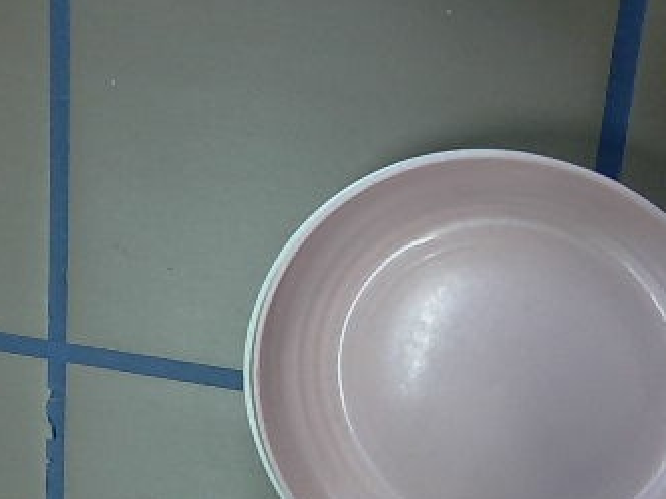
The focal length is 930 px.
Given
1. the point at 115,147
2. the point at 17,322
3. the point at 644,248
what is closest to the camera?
the point at 644,248

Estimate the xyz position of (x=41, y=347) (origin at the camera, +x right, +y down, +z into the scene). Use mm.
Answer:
(-143, 48, 455)

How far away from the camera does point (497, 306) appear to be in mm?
392

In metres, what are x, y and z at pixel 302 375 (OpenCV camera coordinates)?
(-0.013, 0.056, 0.410)

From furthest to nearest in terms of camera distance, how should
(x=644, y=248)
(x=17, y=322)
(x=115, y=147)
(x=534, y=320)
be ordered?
(x=17, y=322), (x=115, y=147), (x=534, y=320), (x=644, y=248)

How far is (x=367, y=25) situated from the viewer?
390mm

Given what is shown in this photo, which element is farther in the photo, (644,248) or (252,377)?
(252,377)

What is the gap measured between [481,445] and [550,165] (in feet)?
0.42

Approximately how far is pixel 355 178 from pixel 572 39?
0.10 meters

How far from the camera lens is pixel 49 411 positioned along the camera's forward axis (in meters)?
0.46

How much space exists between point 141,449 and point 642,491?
231 mm

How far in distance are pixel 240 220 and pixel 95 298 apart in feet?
0.28

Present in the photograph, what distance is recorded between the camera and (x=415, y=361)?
405 mm

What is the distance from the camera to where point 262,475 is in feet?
1.45

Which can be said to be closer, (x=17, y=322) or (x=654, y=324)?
(x=654, y=324)

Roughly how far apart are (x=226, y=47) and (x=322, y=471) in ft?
0.63

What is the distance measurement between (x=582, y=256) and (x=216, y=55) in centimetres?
17.7

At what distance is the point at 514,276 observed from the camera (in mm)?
388

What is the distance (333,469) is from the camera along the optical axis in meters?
0.42

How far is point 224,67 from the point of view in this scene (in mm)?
408

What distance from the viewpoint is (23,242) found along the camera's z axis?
44.7cm

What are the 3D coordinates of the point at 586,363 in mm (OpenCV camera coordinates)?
(105, 47, 387)
